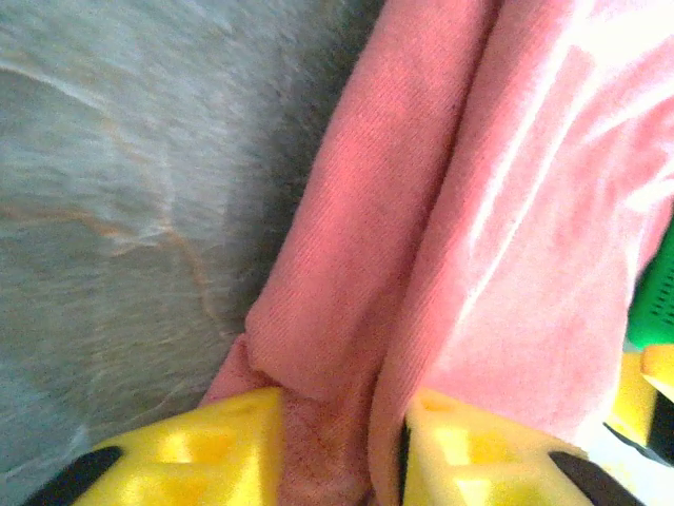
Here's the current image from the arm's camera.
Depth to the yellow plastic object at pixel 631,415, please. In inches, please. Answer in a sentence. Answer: I'd say 9.8 inches.
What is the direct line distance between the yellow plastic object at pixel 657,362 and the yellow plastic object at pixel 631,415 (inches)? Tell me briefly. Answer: ~3.3 inches
